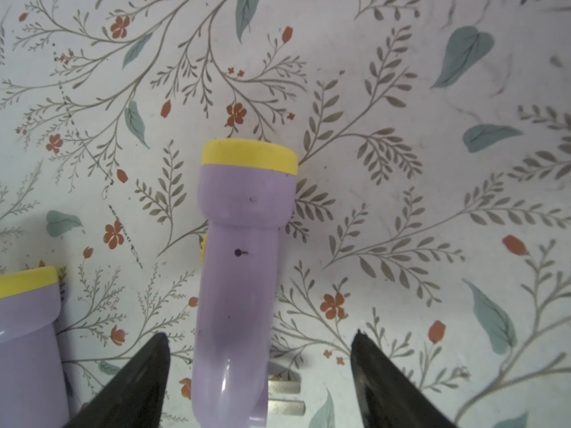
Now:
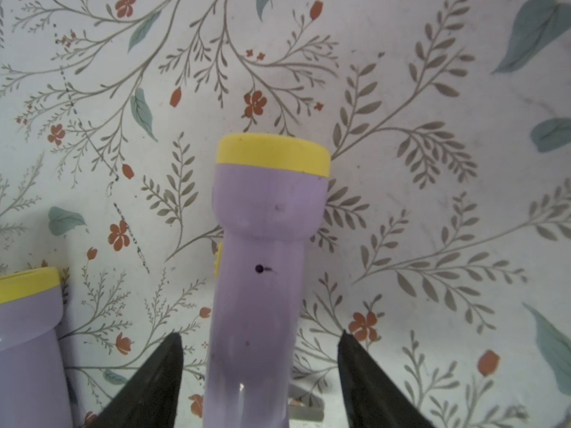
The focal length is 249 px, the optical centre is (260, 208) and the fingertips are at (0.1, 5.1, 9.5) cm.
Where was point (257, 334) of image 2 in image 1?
[237, 308]
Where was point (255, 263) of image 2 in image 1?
[234, 248]
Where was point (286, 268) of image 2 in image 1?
[261, 252]
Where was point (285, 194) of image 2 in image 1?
[258, 188]
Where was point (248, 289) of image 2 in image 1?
[228, 271]
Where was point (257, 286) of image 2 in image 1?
[236, 268]
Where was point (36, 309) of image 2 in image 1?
[36, 303]
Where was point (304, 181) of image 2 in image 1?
[274, 177]
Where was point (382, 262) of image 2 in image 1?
[347, 249]
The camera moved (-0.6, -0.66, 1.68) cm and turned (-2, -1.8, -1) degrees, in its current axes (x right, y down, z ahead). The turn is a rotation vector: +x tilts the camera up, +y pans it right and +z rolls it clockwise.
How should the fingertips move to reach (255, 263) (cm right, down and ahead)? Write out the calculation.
Same point in image 1: (234, 248)
Lens distortion: small
Corrected for the turn = (234, 248) rotated by (2, 1.8, 1) degrees = (241, 239)
Shift in y = 239 - 263 = -24 px
Pixels from centre = 239 - 208 = 31 px
Depth = (focal length · move down - pixels from centre · move ahead) / shift = (249 · (-0.66) - 31 · 1.68) / (-24) = (-164.34 - 52.08) / (-24) = -216.42 / (-24) = 9.0 cm
Right of the camera = (x - centre x) · depth / focal length = (255 - 260) · 9.0 / 249 = -0.2 cm
Down from the camera = (y - centre y) · depth / focal length = (263 - 208) · 9.0 / 249 = 2.0 cm
Offset = (right, down, depth) - fingertips = (-0.2, 2.0, 9.0) - (0.1, 5.1, 9.5) = (-0.3, -3.1, -0.5) cm
Between the fingers? no
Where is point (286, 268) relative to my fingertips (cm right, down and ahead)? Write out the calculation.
Same point in image 1: (261, 252)
Lens distortion: small
Corrected for the turn = (261, 252) rotated by (2, 1.8, 1) degrees = (268, 243)
Shift in y = 243 - 268 = -25 px
Pixels from centre = 243 - 208 = 35 px
Depth = (focal length · move down - pixels from centre · move ahead) / shift = (249 · (-0.66) - 35 · 1.68) / (-25) = (-164.34 - 58.8) / (-25) = -223.14 / (-25) = 8.9 cm
Right of the camera ≈ 0.9 cm
Down from the camera ≈ 2.0 cm
Offset = (right, down, depth) - fingertips = (0.9, 2.0, 8.9) - (0.1, 5.1, 9.5) = (0.8, -3.1, -0.6) cm
Between the fingers? no
